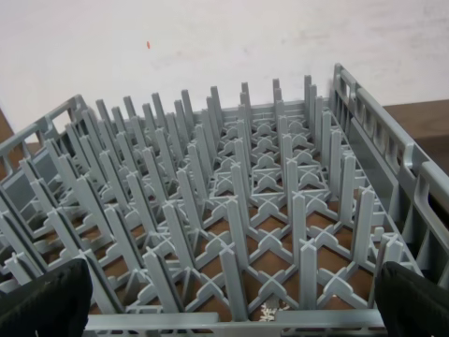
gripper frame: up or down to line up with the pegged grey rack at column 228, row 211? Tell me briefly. It's down in the gripper's frame.
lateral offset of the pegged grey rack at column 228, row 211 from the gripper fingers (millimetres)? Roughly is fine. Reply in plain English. 4 mm left to line up with the pegged grey rack.
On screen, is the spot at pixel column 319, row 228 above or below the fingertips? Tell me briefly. The spot at pixel column 319, row 228 appears above the fingertips in the picture.
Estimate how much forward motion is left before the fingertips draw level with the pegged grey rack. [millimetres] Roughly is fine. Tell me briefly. Approx. 145 mm.
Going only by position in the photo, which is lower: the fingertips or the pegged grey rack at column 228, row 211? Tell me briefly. In the photo, the fingertips appear lower than the pegged grey rack at column 228, row 211.
